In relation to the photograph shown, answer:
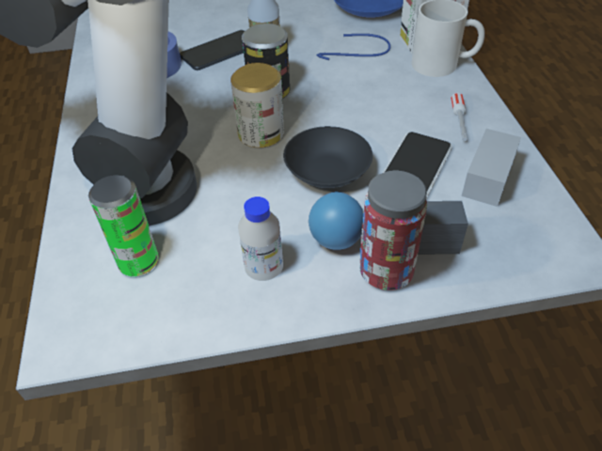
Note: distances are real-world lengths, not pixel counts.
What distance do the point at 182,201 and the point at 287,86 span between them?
30.6cm

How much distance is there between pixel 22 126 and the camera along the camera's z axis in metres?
2.452

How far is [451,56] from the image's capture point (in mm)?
993

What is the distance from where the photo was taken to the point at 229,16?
3.887 feet

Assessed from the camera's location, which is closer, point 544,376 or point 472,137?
point 472,137

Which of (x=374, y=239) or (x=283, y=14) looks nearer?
(x=374, y=239)

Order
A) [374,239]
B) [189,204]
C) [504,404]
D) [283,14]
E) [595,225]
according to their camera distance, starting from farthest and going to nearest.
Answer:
[595,225], [504,404], [283,14], [189,204], [374,239]

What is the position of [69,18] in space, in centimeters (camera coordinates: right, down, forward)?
(-26.3, -23.5, 64.8)

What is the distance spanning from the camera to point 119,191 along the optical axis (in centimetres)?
64.6

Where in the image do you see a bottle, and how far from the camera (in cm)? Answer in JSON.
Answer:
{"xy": [261, 240], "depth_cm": 66.5}

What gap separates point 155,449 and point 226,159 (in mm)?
964

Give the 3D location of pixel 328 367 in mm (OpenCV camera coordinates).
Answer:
(80, 410, 1646)

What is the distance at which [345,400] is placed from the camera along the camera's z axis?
157.8 cm

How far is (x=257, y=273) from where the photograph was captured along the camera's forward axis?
71.2cm

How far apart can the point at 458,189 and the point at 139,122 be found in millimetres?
448

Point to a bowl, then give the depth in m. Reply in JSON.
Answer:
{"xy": [327, 156], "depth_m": 0.874}

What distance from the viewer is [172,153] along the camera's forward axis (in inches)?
30.47

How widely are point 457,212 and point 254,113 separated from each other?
330mm

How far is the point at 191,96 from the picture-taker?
99.7cm
